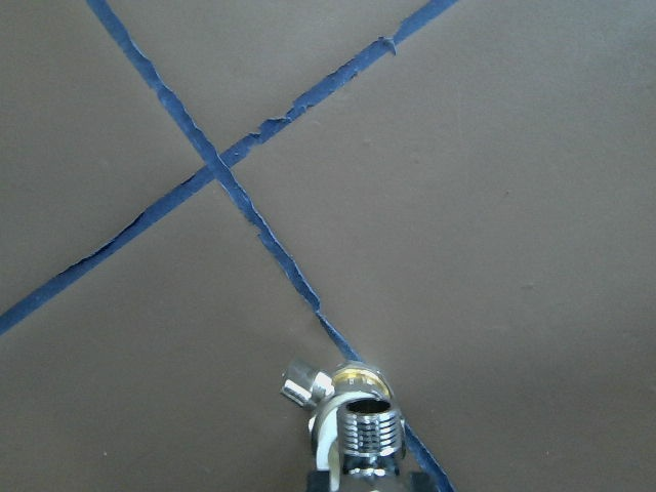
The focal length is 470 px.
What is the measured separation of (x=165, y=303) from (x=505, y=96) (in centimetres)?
23.6

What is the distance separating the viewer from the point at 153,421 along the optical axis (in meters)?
0.28

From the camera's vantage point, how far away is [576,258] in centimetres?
27.6

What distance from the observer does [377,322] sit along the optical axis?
27.9 cm

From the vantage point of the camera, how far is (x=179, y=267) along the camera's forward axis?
284 mm

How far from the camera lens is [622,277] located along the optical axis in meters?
0.28

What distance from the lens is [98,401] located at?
0.930ft

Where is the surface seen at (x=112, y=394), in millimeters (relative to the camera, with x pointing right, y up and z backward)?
(-130, -90, -284)

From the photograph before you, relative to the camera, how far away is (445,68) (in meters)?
0.28

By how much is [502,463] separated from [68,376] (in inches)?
10.33

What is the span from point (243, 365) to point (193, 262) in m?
0.07

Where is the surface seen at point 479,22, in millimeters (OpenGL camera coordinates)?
(89, 132, -281)

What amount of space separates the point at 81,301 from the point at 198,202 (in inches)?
3.65

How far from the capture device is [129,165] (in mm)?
286

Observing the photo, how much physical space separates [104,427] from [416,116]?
0.26 metres

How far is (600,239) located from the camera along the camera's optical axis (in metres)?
0.28

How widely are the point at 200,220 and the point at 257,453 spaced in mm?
142

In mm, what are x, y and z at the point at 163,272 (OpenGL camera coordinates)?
(-99, -17, -284)
